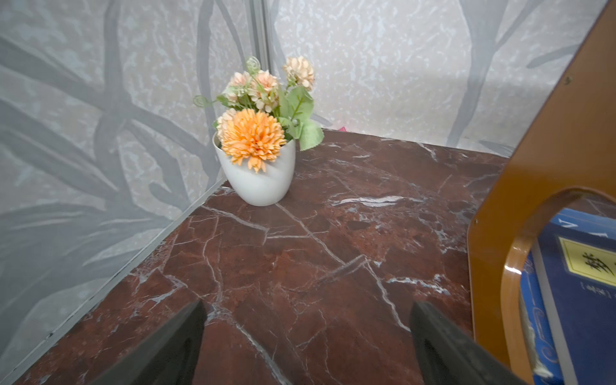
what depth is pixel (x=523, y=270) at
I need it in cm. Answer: Close to 15.8 cm.
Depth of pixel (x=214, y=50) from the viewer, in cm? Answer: Estimated at 35.1 cm.
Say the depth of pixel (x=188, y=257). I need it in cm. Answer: Around 23.4 cm.
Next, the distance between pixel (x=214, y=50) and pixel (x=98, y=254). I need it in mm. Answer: approx 316 mm
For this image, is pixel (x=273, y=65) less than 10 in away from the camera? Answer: Nope.
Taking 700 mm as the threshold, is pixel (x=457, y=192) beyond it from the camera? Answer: Nope.
